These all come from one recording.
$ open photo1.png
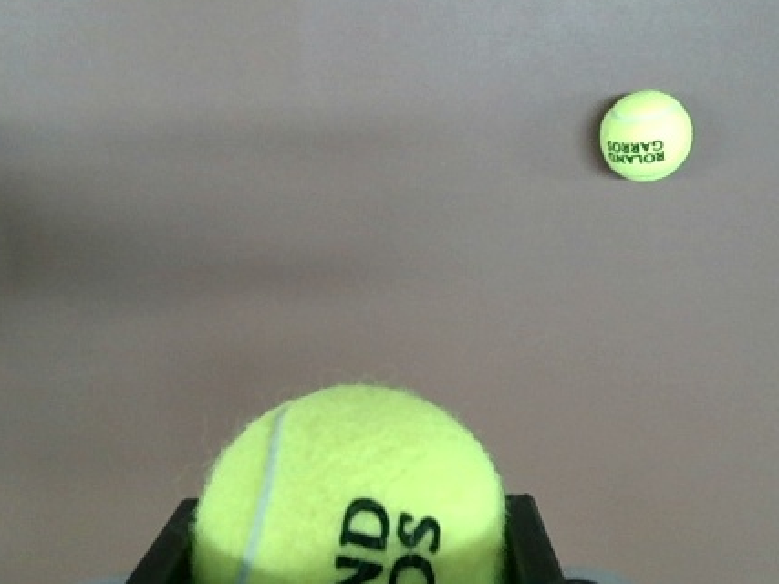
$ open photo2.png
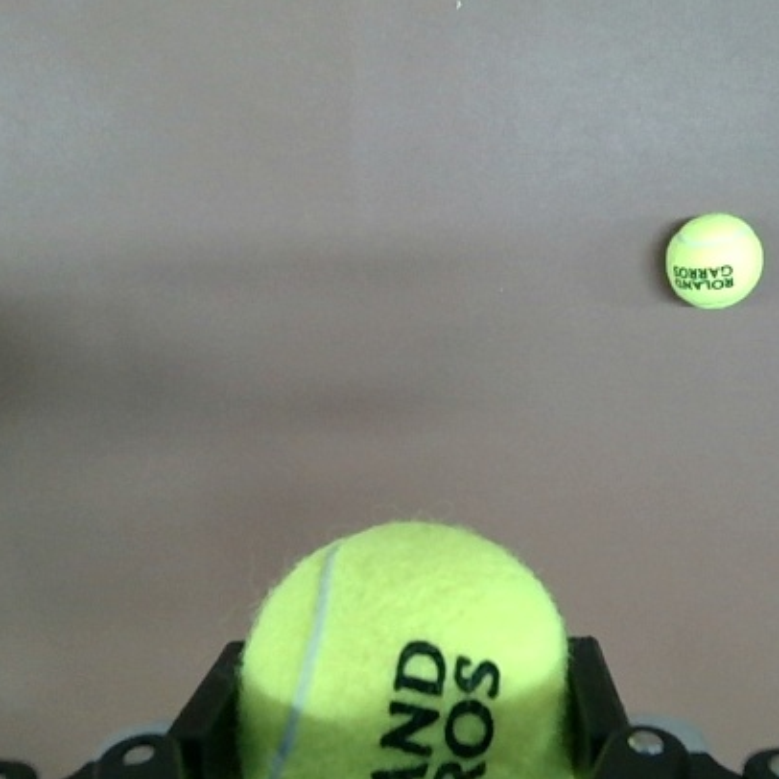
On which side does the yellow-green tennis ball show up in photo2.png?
right
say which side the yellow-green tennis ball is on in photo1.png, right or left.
right
